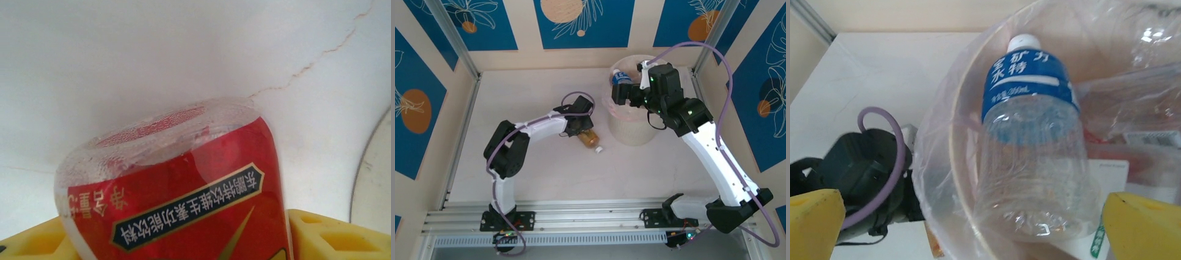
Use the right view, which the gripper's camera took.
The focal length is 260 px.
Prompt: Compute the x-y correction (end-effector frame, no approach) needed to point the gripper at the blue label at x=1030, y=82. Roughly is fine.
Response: 37 mm right, 11 mm up

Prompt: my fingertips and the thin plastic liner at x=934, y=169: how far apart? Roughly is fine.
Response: about 80 mm

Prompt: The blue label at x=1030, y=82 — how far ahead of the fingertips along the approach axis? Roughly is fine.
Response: about 91 mm

